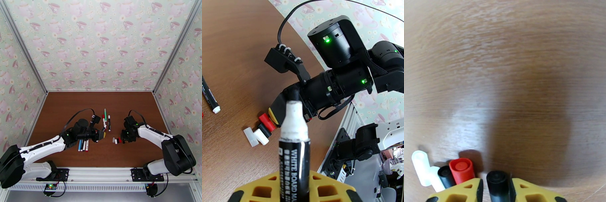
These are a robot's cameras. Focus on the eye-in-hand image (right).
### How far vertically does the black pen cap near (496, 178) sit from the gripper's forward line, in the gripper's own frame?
up 0.5 cm

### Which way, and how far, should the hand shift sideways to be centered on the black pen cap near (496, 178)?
left 0.4 cm

